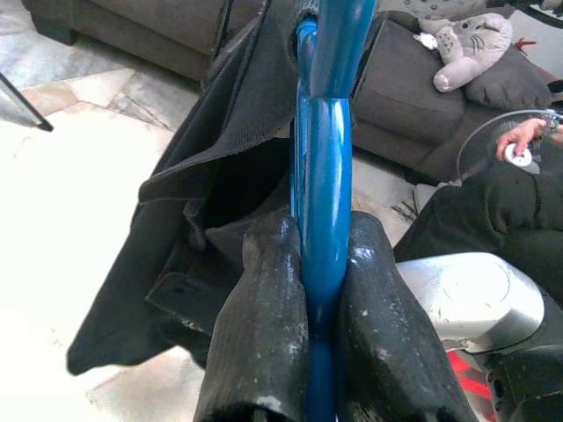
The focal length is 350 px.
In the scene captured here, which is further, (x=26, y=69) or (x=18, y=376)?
(x=26, y=69)

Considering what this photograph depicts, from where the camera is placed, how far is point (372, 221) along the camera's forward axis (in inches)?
3.23

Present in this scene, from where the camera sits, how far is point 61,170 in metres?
0.940

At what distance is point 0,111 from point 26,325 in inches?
25.67

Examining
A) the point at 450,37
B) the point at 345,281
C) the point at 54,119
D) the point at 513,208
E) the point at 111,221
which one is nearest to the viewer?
the point at 345,281

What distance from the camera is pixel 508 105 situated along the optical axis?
1159 millimetres

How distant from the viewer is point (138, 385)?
70.3 centimetres

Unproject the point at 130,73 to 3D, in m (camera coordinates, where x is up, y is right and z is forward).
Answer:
(0.510, -0.562, 1.293)

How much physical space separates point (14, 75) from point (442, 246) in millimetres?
1316

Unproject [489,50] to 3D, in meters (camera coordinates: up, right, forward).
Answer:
(0.528, 0.677, 1.150)

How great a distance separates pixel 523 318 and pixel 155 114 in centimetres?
119.7

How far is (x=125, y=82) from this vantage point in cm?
125.3

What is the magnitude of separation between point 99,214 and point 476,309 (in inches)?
34.81

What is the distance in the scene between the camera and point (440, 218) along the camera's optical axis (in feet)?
2.361

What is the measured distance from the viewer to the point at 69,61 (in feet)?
3.978

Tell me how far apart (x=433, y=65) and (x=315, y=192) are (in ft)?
4.395

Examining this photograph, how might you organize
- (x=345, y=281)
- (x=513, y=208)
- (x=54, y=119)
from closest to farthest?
1. (x=345, y=281)
2. (x=513, y=208)
3. (x=54, y=119)

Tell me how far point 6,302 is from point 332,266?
2.879 feet

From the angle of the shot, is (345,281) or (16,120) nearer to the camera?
(345,281)

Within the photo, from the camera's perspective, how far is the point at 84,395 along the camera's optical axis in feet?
2.169

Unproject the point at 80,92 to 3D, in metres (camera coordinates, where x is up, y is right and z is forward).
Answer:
(0.388, -0.662, 1.143)

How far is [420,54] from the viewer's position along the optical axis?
3.954ft

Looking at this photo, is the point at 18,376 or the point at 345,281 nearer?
the point at 345,281
